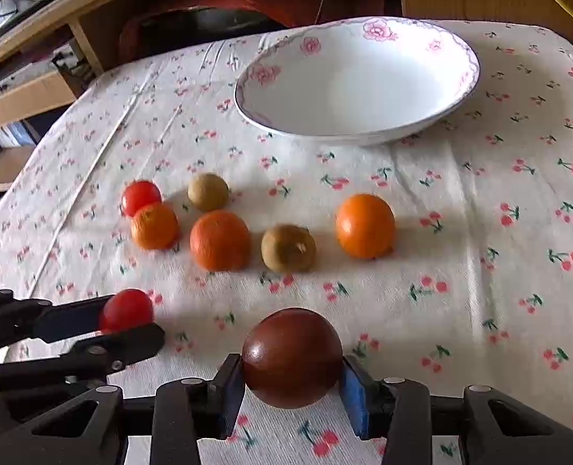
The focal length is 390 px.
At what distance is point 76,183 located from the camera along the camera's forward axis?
0.326m

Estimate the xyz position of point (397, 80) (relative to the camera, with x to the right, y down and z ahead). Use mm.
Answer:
(88, -124, 291)

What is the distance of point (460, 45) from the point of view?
0.258 metres

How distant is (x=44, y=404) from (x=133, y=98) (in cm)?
37.0

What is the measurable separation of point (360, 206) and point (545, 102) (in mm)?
190

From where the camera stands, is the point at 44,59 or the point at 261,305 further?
the point at 44,59

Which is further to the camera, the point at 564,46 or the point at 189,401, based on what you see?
the point at 564,46

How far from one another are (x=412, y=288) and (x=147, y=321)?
138 mm

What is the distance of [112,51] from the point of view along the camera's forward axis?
1.592 ft

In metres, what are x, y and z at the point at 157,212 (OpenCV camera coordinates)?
(-0.081, -0.013, 0.239)

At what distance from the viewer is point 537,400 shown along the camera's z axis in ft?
0.435

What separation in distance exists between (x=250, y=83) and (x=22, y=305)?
0.233 m

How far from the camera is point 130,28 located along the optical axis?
46.7 centimetres

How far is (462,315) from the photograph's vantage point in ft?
0.557

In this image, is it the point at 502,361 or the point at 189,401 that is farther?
the point at 502,361

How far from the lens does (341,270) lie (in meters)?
0.204

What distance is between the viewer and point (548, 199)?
192 millimetres

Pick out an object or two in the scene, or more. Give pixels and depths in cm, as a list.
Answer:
- tabletop (530, 266): 17.3 cm
